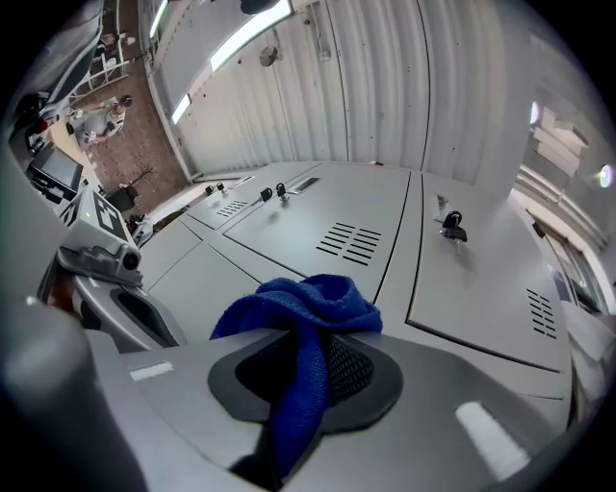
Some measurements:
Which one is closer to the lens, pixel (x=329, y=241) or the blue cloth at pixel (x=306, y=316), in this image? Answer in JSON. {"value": "blue cloth at pixel (x=306, y=316)"}
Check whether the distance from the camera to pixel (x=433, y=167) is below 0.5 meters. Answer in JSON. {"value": false}
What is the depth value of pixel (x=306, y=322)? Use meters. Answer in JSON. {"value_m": 0.086}
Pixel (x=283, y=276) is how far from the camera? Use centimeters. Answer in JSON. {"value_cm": 15.7}
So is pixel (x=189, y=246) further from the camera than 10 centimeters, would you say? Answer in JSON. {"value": true}
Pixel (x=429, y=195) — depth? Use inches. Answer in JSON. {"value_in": 8.9}
